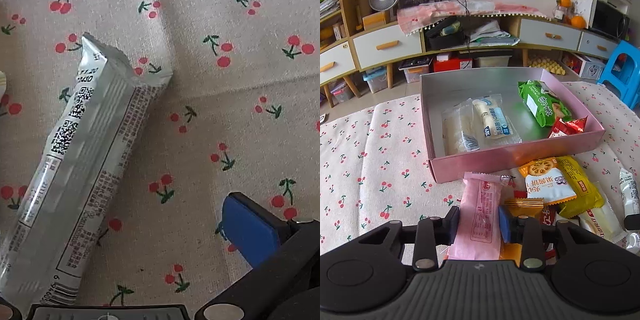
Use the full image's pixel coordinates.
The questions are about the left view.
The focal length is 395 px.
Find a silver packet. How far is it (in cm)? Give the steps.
Pixel: (77, 162)
Edges: (38, 164), (113, 197)
Apparent size = √((113 − 38)² + (197 − 164)²) = 82 px
Actual size ≈ 3.1 cm
Distance from the camera = focal length × actual size ÷ apparent size = 395 × 3.1 ÷ 82 = 14.9 cm
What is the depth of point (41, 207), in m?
0.14
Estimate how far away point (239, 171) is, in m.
0.16
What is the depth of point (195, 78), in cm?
18.3
